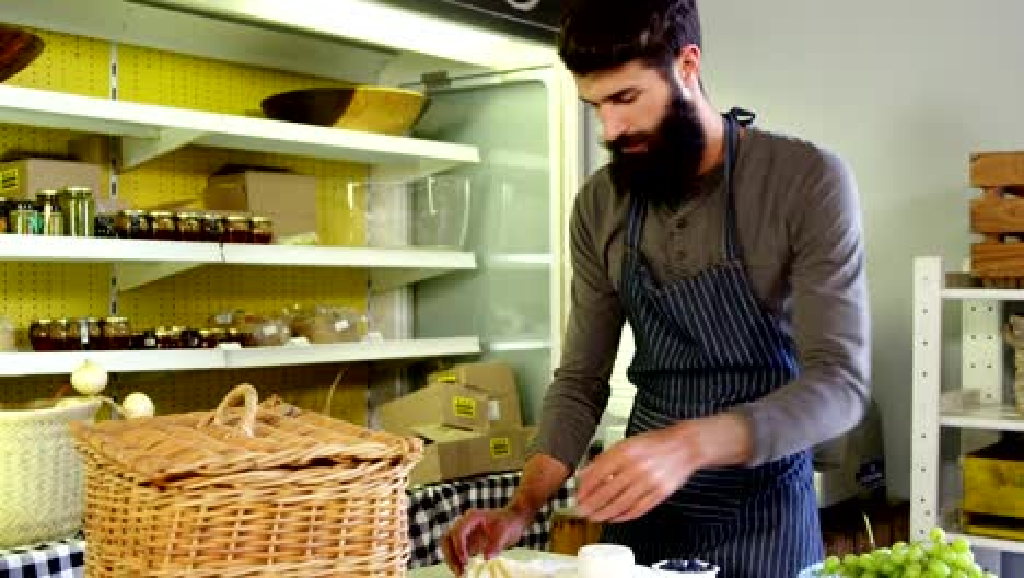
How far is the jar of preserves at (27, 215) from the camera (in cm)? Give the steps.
Opposite edges: (8, 217), (42, 217)
Physical span ≈ 7.1 cm
Span in pixels = 42 - 8 = 34 px
Focal length ≈ 1190 px
Depth = focal length × physical span / span in pixels = 1190 × 7.1 / 34 = 248.5 cm
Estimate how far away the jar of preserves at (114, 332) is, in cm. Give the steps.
Opposite edges: (116, 316), (116, 349)
Physical span ≈ 7.4 cm
Span in pixels = 349 - 316 = 33 px
Depth = focal length × physical span / span in pixels = 1190 × 7.4 / 33 = 266.8 cm
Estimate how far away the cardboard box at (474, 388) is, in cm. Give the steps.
Opposite edges: (428, 382), (517, 382)
Physical span ≈ 25.0 cm
Span in pixels = 517 - 428 = 89 px
Depth = focal length × physical span / span in pixels = 1190 × 25.0 / 89 = 334.3 cm
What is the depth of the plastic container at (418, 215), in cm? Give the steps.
Opposite edges: (364, 211), (470, 211)
Physical span ≈ 32.0 cm
Span in pixels = 470 - 364 = 106 px
Depth = focal length × physical span / span in pixels = 1190 × 32.0 / 106 = 359.2 cm
